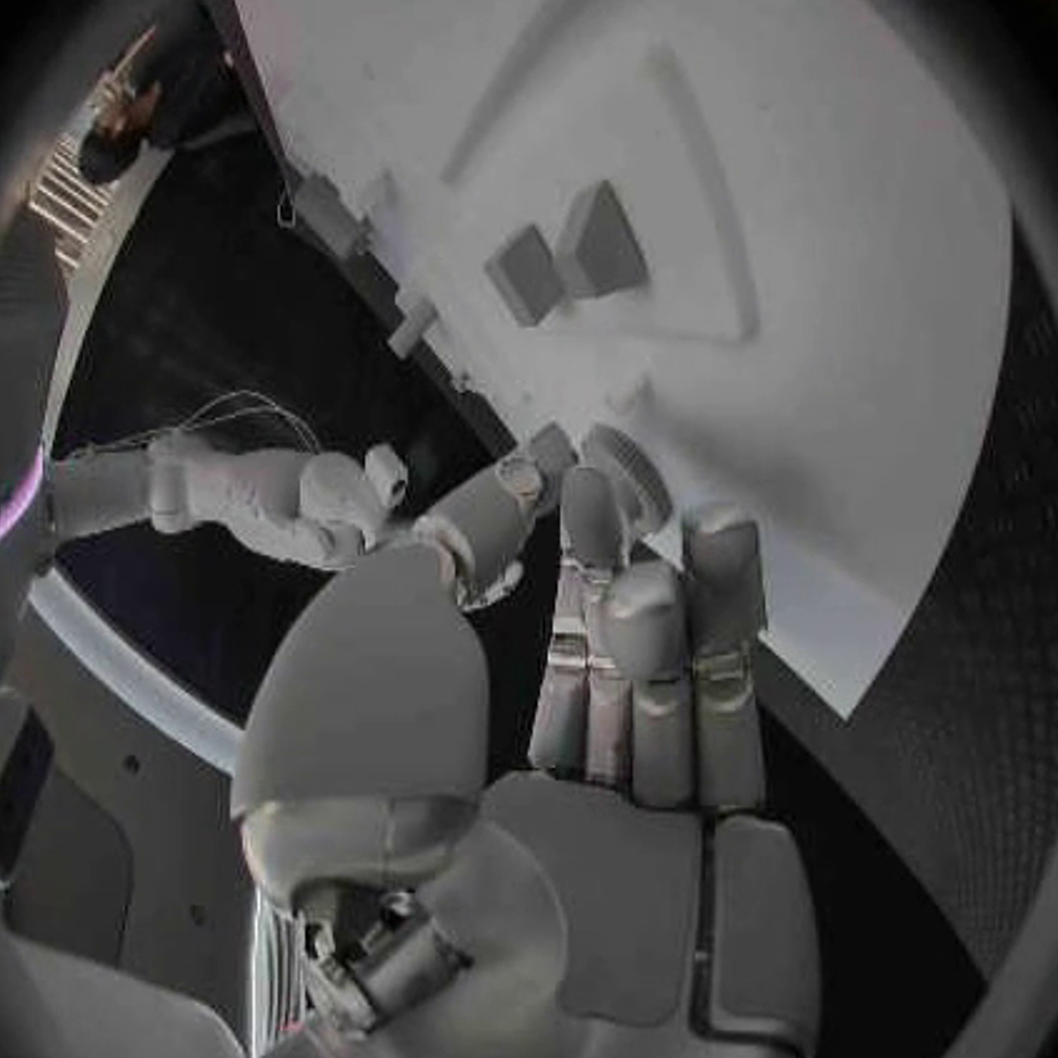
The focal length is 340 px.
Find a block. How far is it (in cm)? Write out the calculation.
Location: (521, 268)
Edges: (506, 240), (548, 311)
Apparent size = √((548 - 506)² + (311 - 240)²) = 82 px
Real size ≈ 2.2 cm
Distance = focal length · real size / apparent size = 340 · 2.2 / 82 = 9.1 cm
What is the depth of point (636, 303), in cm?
7.5
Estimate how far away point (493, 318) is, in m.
0.17
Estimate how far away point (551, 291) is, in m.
0.09
